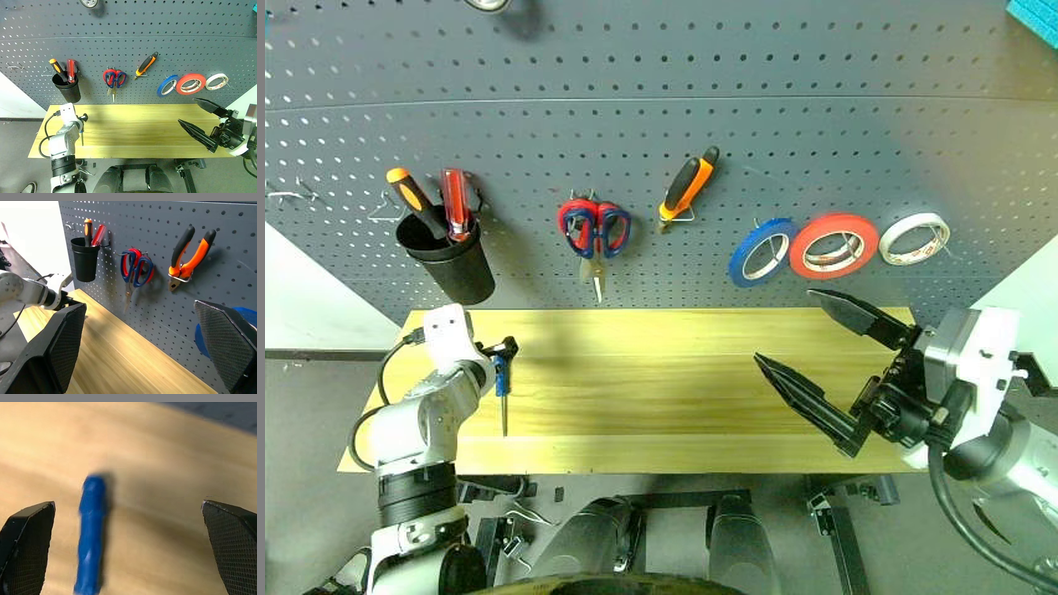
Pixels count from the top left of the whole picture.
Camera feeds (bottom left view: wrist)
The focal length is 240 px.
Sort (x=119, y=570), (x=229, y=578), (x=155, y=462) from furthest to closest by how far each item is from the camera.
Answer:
(x=155, y=462)
(x=119, y=570)
(x=229, y=578)

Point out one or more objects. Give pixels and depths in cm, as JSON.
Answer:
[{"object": "screwdriver", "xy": [90, 535], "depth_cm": 17.7}]

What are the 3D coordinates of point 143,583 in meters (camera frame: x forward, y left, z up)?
(0.187, -0.011, -0.065)

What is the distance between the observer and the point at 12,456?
0.20m

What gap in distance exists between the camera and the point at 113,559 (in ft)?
0.62

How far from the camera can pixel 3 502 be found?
19.3 cm

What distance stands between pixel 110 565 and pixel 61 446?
0.11m

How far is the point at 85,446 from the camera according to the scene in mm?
214

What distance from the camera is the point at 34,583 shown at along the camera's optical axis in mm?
74

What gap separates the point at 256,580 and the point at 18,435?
21.4 cm

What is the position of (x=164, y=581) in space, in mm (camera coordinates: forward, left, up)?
(188, -28, -64)

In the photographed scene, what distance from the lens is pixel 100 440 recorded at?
21.8 centimetres

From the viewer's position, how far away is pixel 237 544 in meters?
0.08

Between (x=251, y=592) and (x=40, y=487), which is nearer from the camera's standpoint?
(x=251, y=592)

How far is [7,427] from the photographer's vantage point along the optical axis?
8.40 inches

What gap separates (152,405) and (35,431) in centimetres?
11.8

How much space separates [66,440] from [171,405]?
11.0cm
